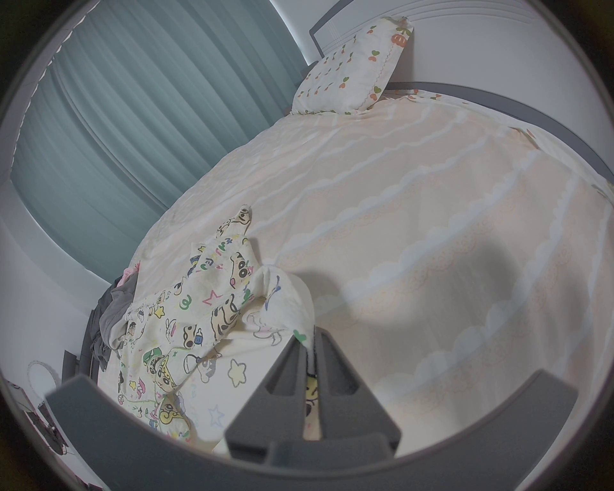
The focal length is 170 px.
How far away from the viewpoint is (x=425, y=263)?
0.111 m

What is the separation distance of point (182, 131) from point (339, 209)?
148.6cm

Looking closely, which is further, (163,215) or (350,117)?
(163,215)

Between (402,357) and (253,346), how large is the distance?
10.8 cm

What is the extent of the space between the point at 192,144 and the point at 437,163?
1.531 metres

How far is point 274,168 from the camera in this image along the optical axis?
356 mm

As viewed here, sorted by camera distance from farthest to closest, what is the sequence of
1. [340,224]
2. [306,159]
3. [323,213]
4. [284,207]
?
[306,159], [284,207], [323,213], [340,224]

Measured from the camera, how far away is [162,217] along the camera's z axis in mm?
989

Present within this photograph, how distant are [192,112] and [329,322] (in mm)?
1546

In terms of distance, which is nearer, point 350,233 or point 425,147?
point 350,233

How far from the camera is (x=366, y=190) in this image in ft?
0.600

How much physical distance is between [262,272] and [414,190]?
0.564ft

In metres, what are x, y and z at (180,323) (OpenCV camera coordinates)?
(-0.151, 0.092, 0.157)

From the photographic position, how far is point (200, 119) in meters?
0.917

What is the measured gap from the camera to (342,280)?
0.449 ft

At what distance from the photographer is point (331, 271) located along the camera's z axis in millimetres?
146

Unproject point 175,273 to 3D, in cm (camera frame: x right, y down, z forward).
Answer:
(-29.2, 6.1, 30.5)

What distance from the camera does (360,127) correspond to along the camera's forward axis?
29.5 cm

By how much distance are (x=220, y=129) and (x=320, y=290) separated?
1.455 metres

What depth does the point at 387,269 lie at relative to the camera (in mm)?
124

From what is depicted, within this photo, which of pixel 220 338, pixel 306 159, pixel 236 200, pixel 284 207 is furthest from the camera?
pixel 236 200

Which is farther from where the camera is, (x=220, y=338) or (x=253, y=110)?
(x=253, y=110)

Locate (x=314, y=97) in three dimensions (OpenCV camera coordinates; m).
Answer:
(0.031, -0.590, 0.521)
